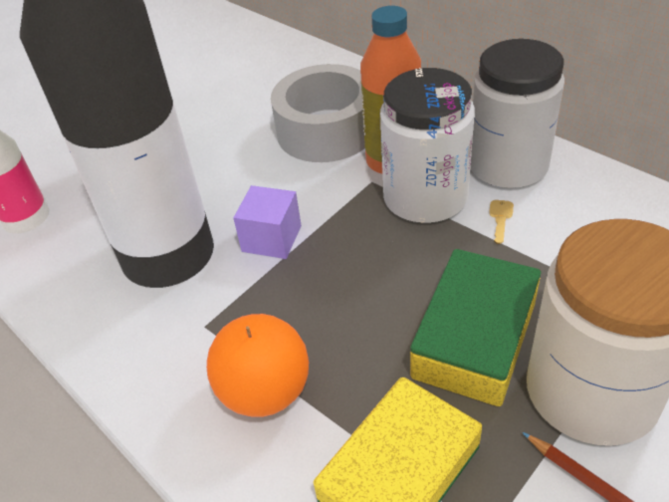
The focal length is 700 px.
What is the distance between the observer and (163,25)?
94.8cm

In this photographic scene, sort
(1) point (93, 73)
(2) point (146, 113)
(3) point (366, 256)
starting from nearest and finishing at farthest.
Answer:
(1) point (93, 73)
(2) point (146, 113)
(3) point (366, 256)

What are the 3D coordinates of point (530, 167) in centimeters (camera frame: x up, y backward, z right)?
(7.5, -64.2, 17.6)

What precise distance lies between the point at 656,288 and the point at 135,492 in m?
1.08

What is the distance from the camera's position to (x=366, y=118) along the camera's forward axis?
65.9 centimetres

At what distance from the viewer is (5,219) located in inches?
26.16

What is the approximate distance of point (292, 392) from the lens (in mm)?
486

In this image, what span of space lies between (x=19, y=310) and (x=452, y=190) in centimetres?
39.4

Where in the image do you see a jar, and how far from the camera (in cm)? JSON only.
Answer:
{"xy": [616, 329], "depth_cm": 39.6}

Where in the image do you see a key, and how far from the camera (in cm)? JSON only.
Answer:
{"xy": [501, 217], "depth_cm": 63.5}

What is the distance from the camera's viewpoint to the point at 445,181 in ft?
1.97

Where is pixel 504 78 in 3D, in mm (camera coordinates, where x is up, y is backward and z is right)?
(142, -584, 139)

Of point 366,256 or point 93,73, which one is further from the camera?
point 366,256

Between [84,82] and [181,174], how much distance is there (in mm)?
117

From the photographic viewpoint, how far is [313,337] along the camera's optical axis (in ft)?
1.84

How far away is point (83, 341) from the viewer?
1.895 ft

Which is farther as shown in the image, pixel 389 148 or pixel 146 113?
pixel 389 148

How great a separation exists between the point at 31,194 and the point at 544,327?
48.5 cm

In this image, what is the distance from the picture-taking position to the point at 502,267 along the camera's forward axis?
54.5 cm
